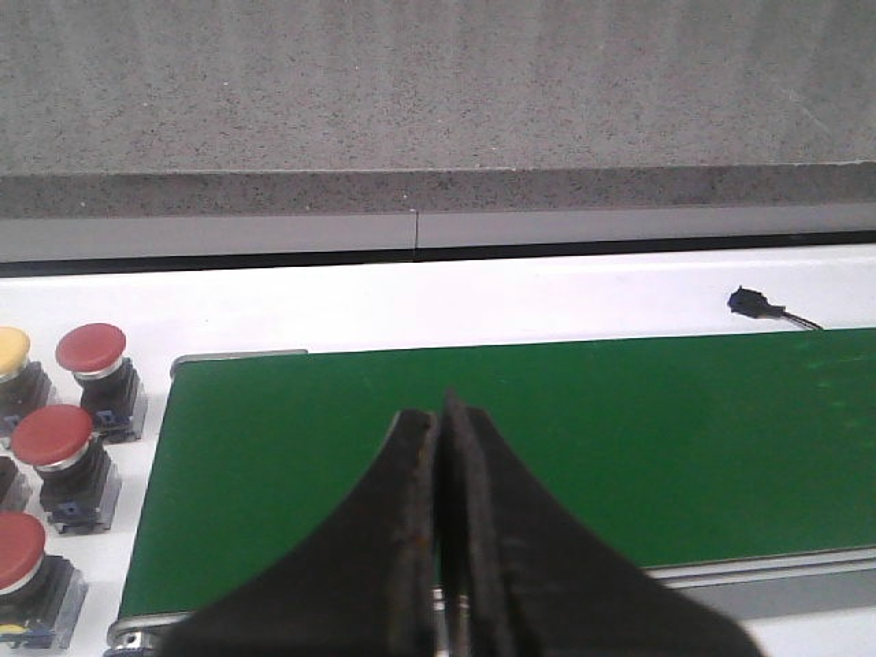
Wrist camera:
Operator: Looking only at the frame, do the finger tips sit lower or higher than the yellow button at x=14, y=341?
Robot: lower
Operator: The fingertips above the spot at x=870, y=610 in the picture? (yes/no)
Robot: yes
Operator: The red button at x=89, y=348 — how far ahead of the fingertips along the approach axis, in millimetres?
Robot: about 269 millimetres
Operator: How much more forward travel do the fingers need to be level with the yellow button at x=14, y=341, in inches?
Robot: about 10.7 inches
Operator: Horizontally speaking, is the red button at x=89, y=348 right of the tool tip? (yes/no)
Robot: no
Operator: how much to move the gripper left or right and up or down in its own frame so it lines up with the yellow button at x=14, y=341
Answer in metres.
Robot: 0.245 metres to the left; 0.091 metres down
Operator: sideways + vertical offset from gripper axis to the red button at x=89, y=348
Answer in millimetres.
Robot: 201 millimetres to the left; 94 millimetres down
